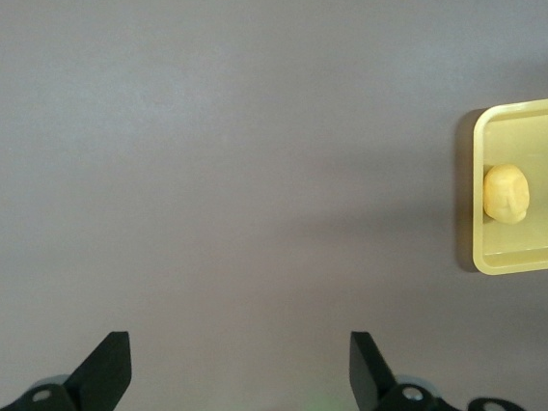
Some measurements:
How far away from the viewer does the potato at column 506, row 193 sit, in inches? Depth: 21.5 in.
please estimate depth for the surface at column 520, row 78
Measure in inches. About 21.8 in.
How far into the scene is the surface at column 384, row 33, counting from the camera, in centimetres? Roughly 53.8 cm from the viewpoint.
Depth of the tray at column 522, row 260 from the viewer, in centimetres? Roughly 60.3 cm from the viewpoint.
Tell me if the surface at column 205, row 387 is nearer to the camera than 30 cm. No.
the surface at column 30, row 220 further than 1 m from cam No.
